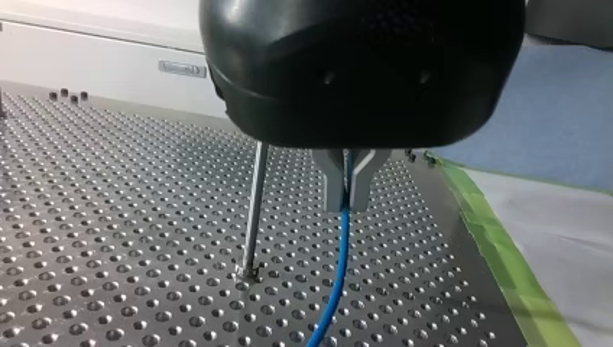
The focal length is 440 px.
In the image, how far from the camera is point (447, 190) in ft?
1.808

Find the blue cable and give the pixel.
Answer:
(339, 282)

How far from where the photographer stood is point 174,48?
3.541ft

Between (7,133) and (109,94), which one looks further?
(109,94)

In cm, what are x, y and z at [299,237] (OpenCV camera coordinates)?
(-1.0, 4.4, 37.7)

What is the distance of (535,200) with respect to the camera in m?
0.583

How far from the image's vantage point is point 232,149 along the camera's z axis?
0.553m

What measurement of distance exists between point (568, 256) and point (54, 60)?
3.863ft

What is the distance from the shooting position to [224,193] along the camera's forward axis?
1.417 feet

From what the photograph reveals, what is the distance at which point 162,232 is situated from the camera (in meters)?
0.347

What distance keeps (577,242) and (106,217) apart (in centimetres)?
48.1

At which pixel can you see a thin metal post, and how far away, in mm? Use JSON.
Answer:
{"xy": [252, 210], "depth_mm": 296}

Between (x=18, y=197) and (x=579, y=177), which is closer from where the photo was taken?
(x=18, y=197)

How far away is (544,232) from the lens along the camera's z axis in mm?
489

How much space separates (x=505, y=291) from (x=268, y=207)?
21.6cm

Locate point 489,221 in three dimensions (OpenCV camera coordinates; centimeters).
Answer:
(19.3, 3.8, 47.8)

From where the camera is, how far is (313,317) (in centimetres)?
28.2

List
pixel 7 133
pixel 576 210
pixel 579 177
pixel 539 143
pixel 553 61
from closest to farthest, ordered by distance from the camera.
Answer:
pixel 7 133, pixel 576 210, pixel 579 177, pixel 539 143, pixel 553 61

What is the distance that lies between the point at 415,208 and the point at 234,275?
0.239m
